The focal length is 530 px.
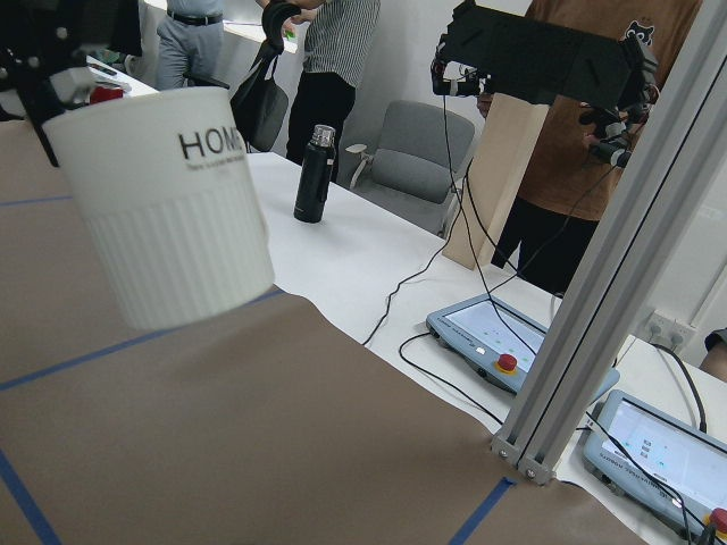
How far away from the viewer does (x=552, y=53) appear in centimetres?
103.4

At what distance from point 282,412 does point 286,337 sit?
0.135 meters

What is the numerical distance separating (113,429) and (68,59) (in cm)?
35.2

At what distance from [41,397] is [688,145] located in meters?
0.609

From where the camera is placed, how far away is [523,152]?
3.787 feet

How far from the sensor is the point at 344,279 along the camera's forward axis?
106.5cm

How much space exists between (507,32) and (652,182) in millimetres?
787

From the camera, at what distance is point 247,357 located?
0.626 metres

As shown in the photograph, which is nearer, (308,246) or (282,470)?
(282,470)

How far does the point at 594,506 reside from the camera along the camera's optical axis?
0.540 meters

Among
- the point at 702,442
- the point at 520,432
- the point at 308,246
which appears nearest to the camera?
the point at 520,432

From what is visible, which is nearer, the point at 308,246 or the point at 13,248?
the point at 13,248

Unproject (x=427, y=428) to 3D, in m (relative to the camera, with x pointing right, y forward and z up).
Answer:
(0.070, 0.587, -0.177)

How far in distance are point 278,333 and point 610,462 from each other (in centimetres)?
48.6

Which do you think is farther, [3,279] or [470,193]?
[470,193]

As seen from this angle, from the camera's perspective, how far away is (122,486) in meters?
0.442

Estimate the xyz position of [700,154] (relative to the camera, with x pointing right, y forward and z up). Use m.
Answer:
(0.253, 0.396, 0.088)

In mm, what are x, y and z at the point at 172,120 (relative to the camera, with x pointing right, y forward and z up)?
(-98, 268, 77)

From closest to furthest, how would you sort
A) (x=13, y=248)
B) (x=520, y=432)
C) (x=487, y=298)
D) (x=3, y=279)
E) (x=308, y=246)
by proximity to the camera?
1. (x=520, y=432)
2. (x=3, y=279)
3. (x=13, y=248)
4. (x=487, y=298)
5. (x=308, y=246)

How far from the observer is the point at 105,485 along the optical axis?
438 mm

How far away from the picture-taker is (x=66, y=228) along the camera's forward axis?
31.40 inches

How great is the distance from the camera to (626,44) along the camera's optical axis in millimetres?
956

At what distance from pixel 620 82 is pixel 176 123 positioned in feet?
3.092
